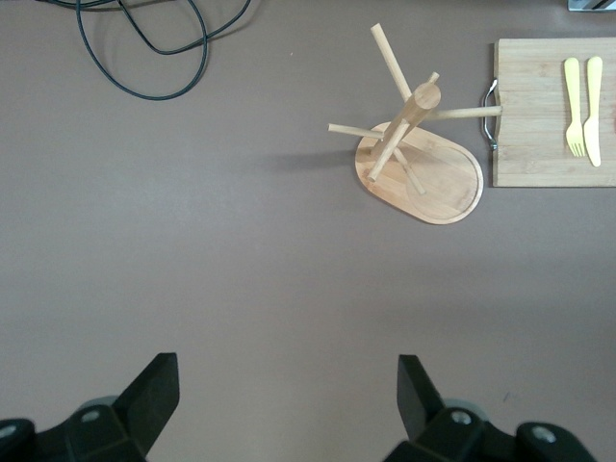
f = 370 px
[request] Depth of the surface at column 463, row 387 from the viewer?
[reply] I'd estimate 63.4 centimeters.
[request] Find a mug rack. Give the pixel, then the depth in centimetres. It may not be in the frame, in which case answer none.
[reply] column 419, row 160, 61.4 centimeters
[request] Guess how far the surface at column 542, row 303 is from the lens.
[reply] Around 62.7 centimeters.
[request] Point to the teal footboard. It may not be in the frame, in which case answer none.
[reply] none
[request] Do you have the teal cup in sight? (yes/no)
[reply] No
